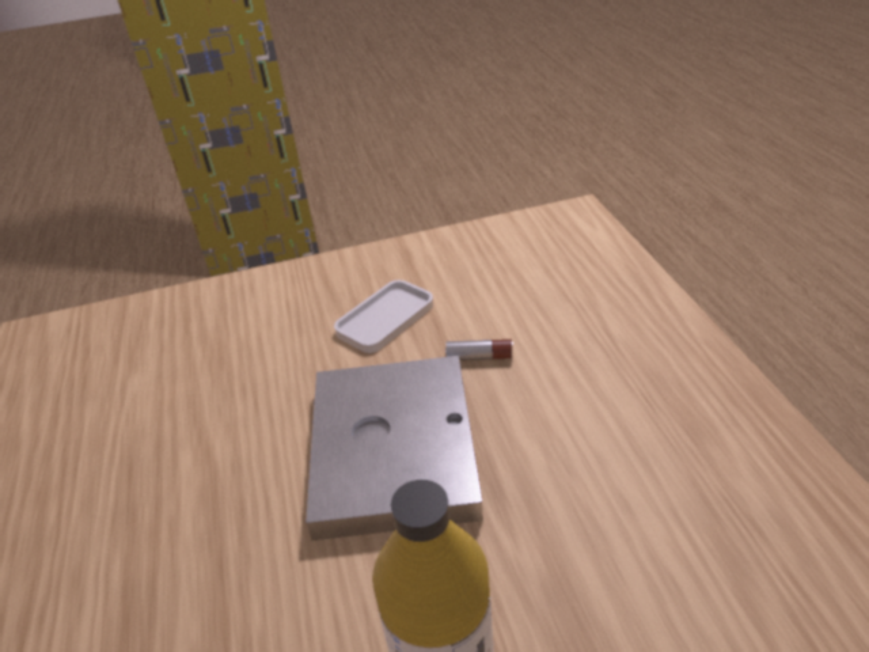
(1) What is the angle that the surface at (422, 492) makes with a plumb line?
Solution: 90 degrees
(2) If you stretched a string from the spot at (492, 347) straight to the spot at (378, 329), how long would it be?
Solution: 141 millimetres
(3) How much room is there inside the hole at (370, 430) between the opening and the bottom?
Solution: 7 millimetres
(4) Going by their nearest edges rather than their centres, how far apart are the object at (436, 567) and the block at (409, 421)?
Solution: 104 millimetres
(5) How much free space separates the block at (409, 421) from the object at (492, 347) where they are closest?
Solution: 15 millimetres
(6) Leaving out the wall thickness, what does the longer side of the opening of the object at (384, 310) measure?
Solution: 107 millimetres
